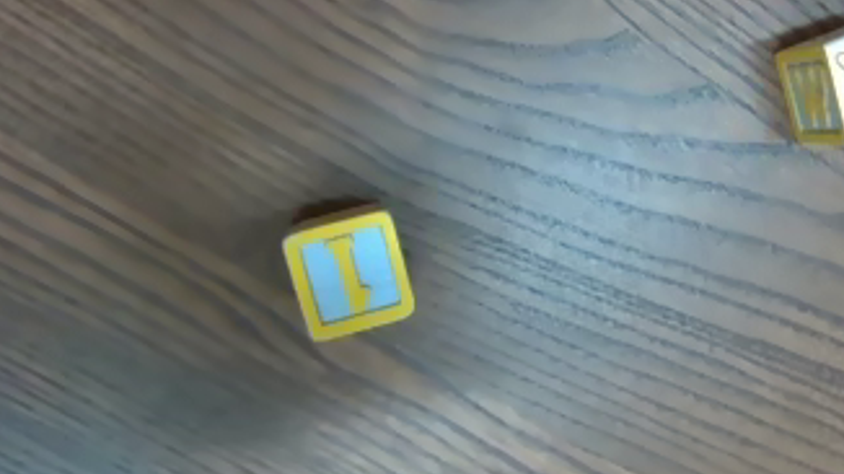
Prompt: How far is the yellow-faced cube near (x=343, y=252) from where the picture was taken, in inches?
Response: 8.8 inches

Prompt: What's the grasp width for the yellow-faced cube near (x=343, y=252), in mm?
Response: 29 millimeters

